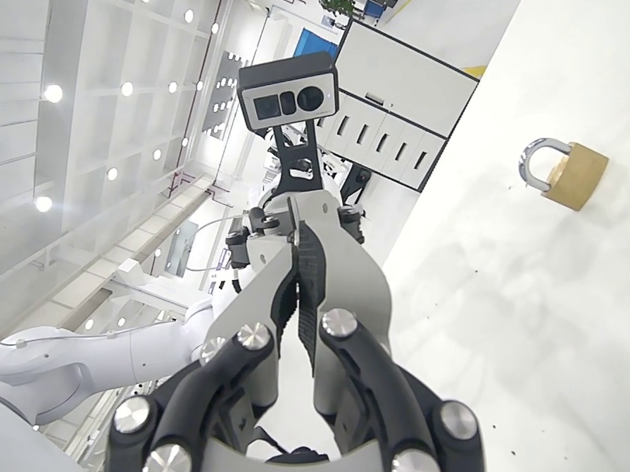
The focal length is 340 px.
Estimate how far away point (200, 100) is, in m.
5.942
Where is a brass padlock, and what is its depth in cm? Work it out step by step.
Pixel: (572, 181)
Opposite edges: (546, 197), (572, 142)
Span in the image = √((572 - 546)² + (197 - 142)²) = 61 px
Actual span ≈ 4.2 cm
Distance = focal length × actual span / span in the image = 340 × 4.2 / 61 = 23.4 cm
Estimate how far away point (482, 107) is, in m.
0.442
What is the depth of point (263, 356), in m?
0.083
